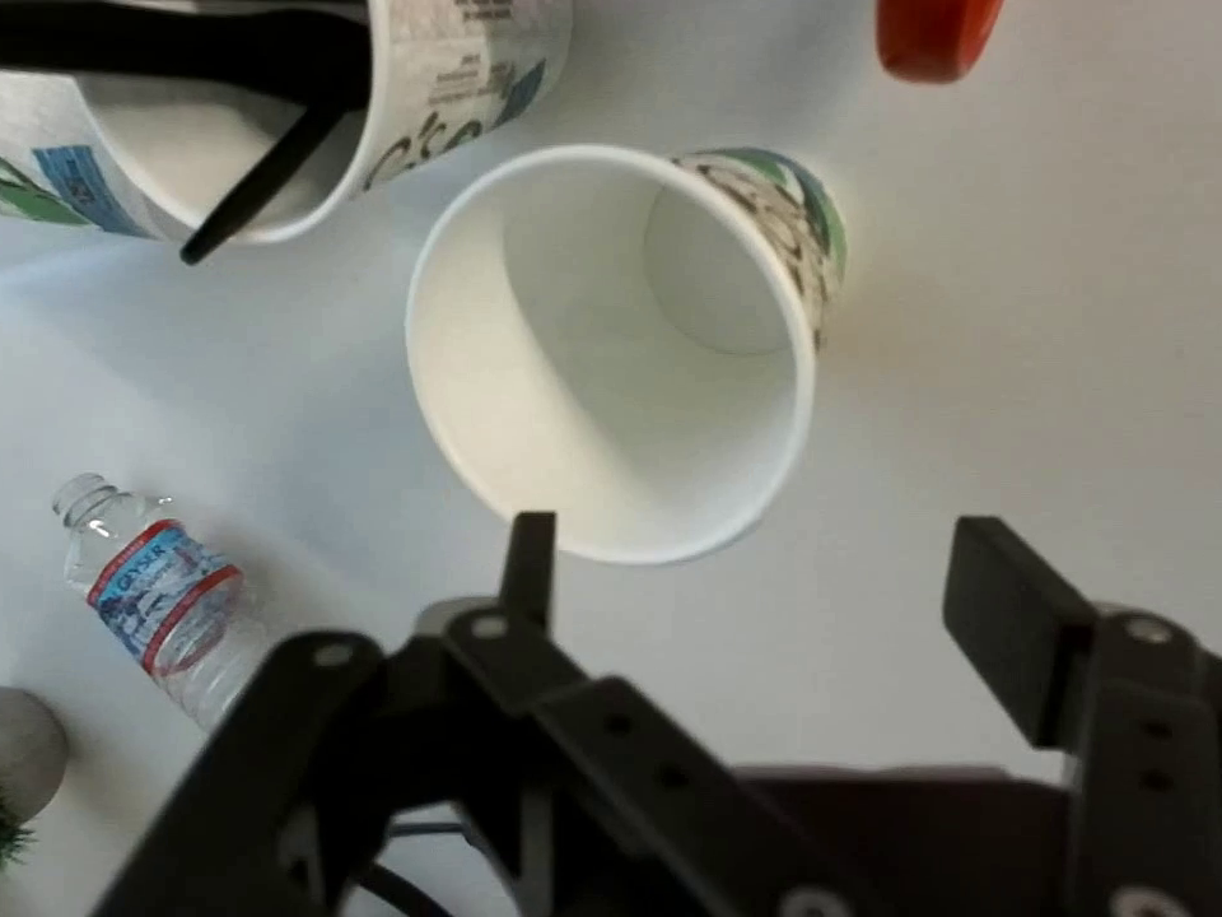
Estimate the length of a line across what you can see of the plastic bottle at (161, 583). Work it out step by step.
Actual size ≈ 5.1 cm
Edge pixels: (112, 633), (203, 542)
Size in the image = √((203 − 112)² + (633 − 542)²) = 129 px
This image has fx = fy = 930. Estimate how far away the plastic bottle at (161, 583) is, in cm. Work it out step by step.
Depth = focal length × actual size ÷ size in the image = 930 × 5.1 ÷ 129 = 36.8 cm
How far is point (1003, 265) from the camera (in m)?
0.251
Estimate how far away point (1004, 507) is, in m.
0.276
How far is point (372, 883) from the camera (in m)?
0.469
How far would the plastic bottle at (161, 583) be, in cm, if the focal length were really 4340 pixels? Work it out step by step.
Depth = focal length × actual size ÷ size in the image = 4340 × 5.1 ÷ 129 = 171.6 cm
